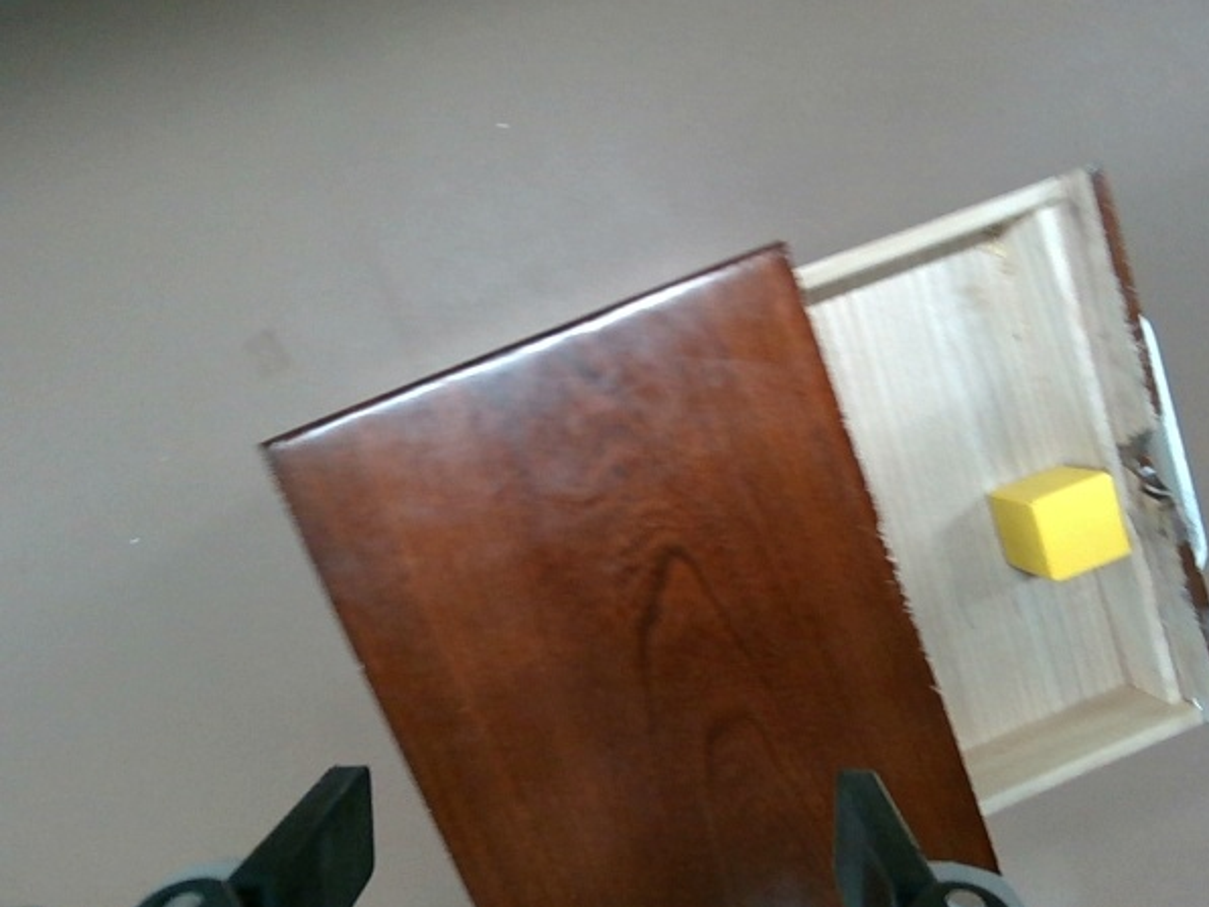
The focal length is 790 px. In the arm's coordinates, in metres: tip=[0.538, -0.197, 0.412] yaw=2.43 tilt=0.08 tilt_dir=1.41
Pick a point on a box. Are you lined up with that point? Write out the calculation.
Box: pixel (609, 605)
Where the gripper would land: (614, 555)
Error right in the image ≈ -0.003 m
Error up in the image ≈ -0.024 m
Image right, in the arm's axes = (cos(yaw), sin(yaw)) = (cos(2.43), sin(2.43)) = (-0.757, 0.653)
Image up, in the arm's axes = (-sin(yaw), cos(yaw)) = (-0.653, -0.757)
Move = error right * image right + error up * image up = -0.003 * (-0.757, 0.653) + (-0.024) * (-0.653, -0.757) = (0.018, 0.016) m
Goal = tip + move = (0.538, -0.197) + (0.018, 0.016) = (0.556, -0.181) m
Distance to move = sqrt(0.018^2 + 0.016^2) = 0.024 m
Lined up (within 0.02 m)? 0.024 >= 0.02, so no
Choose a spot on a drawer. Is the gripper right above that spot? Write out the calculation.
Drawer: pixel (952, 423)
Where the gripper would land: (614, 555)
Error right in the image ≈ 0.201 m
Error up in the image ≈ 0.050 m
Image right, in the arm's axes = (cos(yaw), sin(yaw)) = (cos(2.43), sin(2.43)) = (-0.757, 0.653)
Image up, in the arm's axes = (-sin(yaw), cos(yaw)) = (-0.653, -0.757)
Move = error right * image right + error up * image up = 0.201 * (-0.757, 0.653) + 0.050 * (-0.653, -0.757) = (-0.185, 0.093) m
Goal = tip + move = (0.538, -0.197) + (-0.185, 0.093) = (0.353, -0.104) m
Distance to move = sqrt((-0.185)^2 + 0.093^2) = 0.207 m
Lined up (within 0.02 m)? 0.207 >= 0.02, so no
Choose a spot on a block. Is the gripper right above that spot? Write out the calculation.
Block: pixel (1061, 524)
Where the gripper would land: (614, 555)
Error right in the image ≈ 0.248 m
Error up in the image ≈ -0.004 m
Image right, in the arm's axes = (cos(yaw), sin(yaw)) = (cos(2.43), sin(2.43)) = (-0.757, 0.653)
Image up, in the arm's axes = (-sin(yaw), cos(yaw)) = (-0.653, -0.757)
Move = error right * image right + error up * image up = 0.248 * (-0.757, 0.653) + (-0.004) * (-0.653, -0.757) = (-0.185, 0.165) m
Goal = tip + move = (0.538, -0.197) + (-0.185, 0.165) = (0.353, -0.032) m
Distance to move = sqrt((-0.185)^2 + 0.165^2) = 0.248 m
Lined up (within 0.02 m)? 0.248 >= 0.02, so no
